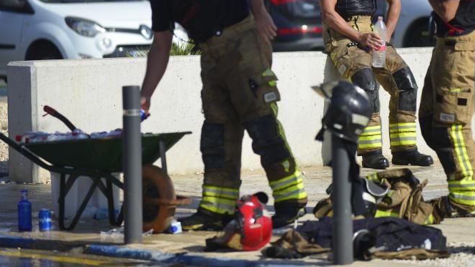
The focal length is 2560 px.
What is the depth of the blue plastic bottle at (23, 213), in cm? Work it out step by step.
Opposite edges: (23, 189), (25, 231)
Actual size ≈ 26.9 cm
Apparent size = √((25 − 23)² + (231 − 189)²) = 42 px
Distance from the camera = focal length × actual size ÷ apparent size = 2560 × 26.9 ÷ 42 = 1639.6 cm
